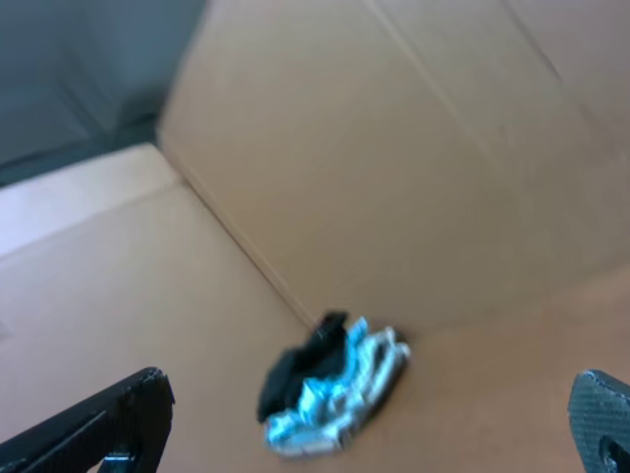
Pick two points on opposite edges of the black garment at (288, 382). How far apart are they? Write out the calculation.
Actual size: about 22.2 cm
Opposite edges: (257, 411), (345, 332)
Apparent size = sqrt((345 - 257)^2 + (411 - 332)^2) = 118 px
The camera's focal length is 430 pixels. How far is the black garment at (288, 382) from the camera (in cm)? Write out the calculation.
Distance = focal length * actual size / apparent size = 430 * 22.2 / 118 = 80.9 cm
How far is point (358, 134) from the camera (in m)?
0.736
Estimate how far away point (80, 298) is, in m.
0.907
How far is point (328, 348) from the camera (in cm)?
80.1
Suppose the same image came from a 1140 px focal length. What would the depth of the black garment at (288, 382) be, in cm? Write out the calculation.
Distance = focal length * actual size / apparent size = 1140 * 22.2 / 118 = 214.5 cm
